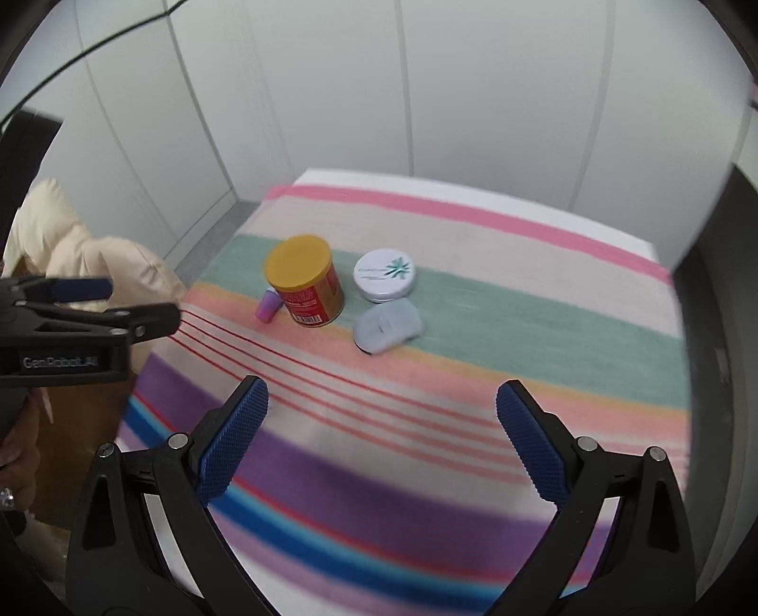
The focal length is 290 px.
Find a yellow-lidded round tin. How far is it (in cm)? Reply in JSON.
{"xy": [298, 268], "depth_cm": 21.4}
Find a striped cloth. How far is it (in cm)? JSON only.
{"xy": [380, 490], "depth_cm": 17.0}
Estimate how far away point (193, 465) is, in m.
0.059
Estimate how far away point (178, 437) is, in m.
0.066
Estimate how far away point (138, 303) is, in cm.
29.0
